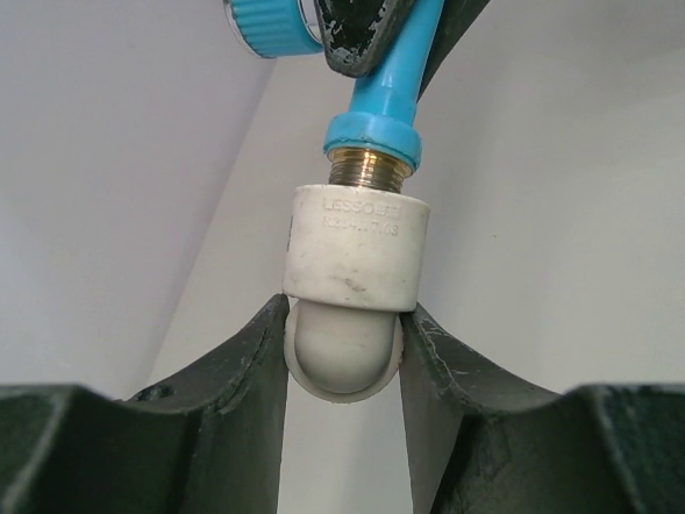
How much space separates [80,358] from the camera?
2.087ft

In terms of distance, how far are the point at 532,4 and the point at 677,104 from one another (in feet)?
0.734

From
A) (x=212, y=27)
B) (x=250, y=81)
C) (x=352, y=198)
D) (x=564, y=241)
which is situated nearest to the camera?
(x=352, y=198)

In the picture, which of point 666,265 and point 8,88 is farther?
point 8,88

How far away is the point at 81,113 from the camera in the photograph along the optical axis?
2.123 feet

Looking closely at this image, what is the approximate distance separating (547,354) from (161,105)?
0.676 meters

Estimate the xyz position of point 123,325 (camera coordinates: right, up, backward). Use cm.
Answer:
(-32.6, -10.1, -67.9)

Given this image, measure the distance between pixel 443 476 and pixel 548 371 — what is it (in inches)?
11.21

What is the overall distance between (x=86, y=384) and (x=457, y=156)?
1.911 ft

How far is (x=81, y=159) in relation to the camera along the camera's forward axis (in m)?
0.645

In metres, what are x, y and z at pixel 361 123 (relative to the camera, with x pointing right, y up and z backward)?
(0.005, 0.034, -0.114)

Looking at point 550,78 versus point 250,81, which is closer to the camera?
point 550,78

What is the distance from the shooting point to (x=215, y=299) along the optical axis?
26.24 inches

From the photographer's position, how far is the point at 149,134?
28.18 inches

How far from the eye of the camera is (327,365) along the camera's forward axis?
11.7 cm

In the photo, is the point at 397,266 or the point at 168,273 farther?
the point at 168,273

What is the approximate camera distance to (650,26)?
0.382 metres

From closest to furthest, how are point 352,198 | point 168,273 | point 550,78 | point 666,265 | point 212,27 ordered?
point 352,198 < point 666,265 < point 550,78 < point 168,273 < point 212,27

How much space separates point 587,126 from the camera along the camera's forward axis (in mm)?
382

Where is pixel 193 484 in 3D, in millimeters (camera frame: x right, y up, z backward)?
(-19, -30, -59)

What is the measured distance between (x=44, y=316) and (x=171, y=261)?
19.1 centimetres

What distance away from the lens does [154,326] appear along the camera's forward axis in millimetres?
710

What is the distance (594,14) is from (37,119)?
0.680 meters
